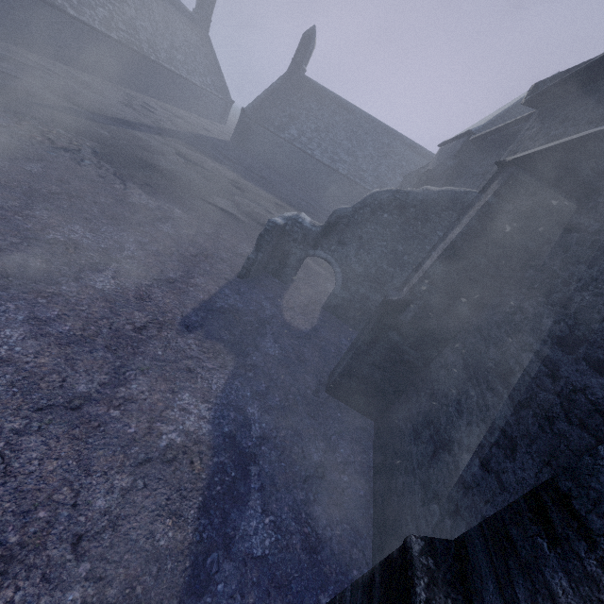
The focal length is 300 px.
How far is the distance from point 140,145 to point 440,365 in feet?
49.9

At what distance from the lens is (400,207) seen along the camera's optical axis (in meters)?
7.61

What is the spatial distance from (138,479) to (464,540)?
10.5ft

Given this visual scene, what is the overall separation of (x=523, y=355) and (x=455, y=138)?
16956 millimetres

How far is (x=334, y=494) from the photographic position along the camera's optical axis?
427 centimetres

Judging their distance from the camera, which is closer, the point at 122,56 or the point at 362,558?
the point at 362,558

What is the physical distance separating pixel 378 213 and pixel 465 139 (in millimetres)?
10240

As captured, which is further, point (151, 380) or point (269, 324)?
point (269, 324)

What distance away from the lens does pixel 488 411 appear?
339cm

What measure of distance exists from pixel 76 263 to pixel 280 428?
15.3 feet

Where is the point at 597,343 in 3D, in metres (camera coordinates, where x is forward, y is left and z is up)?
(2.66, -2.61, -0.37)

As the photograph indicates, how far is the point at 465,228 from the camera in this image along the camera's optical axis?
14.3 feet

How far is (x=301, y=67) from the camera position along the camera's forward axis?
31.8 m

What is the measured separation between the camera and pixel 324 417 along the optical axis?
212 inches

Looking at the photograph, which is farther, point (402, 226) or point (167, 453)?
point (402, 226)

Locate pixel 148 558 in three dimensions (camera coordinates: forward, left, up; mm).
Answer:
(2795, 1419, -2371)

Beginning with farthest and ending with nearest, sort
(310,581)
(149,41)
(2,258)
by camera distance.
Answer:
(149,41) > (2,258) > (310,581)

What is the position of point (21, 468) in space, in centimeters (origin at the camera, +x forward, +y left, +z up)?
(287, 266, -158)

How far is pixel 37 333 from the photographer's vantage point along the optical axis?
13.2 ft

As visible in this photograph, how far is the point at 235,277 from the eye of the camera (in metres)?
7.97

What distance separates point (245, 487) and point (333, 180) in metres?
30.0

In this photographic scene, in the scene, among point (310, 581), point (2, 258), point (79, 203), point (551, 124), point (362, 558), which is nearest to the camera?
point (310, 581)

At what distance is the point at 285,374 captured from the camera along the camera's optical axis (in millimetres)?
5828
